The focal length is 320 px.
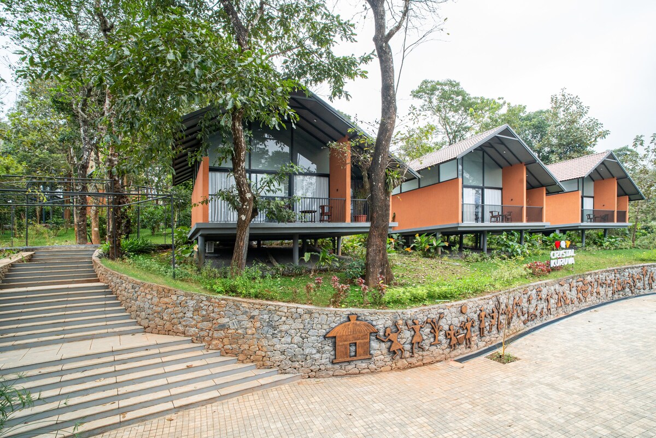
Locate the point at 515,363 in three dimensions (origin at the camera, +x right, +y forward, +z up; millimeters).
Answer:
(4620, 8008, -3555)

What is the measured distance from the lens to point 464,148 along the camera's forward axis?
588 inches

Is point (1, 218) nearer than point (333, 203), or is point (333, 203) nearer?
point (333, 203)

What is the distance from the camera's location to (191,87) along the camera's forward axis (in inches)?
278

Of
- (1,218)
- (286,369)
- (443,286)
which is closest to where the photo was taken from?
(286,369)

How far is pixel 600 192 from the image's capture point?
74.0ft

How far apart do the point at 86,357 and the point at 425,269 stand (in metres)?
10.7

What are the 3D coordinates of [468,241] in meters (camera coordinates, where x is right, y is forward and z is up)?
(8.62, 19.88, -1.36)

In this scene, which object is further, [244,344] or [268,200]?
[268,200]

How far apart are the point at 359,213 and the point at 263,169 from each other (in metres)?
4.15

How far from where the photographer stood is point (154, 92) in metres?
7.15

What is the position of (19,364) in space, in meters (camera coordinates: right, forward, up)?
(-5.70, 5.99, -2.69)

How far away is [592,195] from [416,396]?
23.8 meters

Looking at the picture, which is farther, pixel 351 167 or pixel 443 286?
pixel 351 167

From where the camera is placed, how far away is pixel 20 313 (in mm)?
7844

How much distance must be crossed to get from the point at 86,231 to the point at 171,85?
13562mm

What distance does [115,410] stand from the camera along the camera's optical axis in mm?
5430

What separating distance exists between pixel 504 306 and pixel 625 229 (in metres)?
23.1

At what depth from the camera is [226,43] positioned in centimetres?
751

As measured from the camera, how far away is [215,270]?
9539 mm

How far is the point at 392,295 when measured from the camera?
8141mm

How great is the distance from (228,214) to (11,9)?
32.7ft

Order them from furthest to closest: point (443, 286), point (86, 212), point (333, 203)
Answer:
point (86, 212)
point (333, 203)
point (443, 286)
